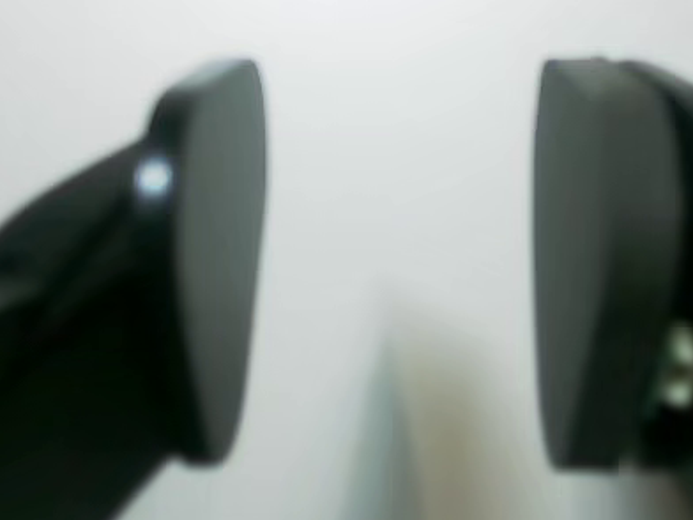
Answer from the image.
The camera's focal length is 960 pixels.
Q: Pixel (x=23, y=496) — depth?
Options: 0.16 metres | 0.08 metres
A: 0.08 metres
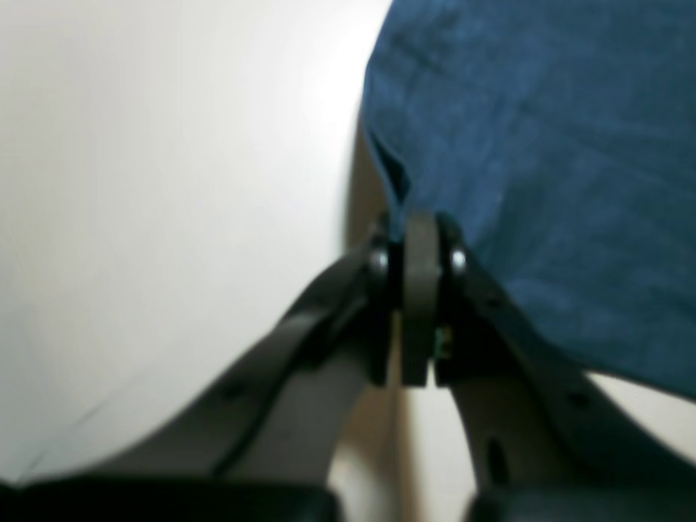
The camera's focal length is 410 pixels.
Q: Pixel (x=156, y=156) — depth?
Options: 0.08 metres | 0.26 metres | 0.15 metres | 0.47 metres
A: 0.15 metres
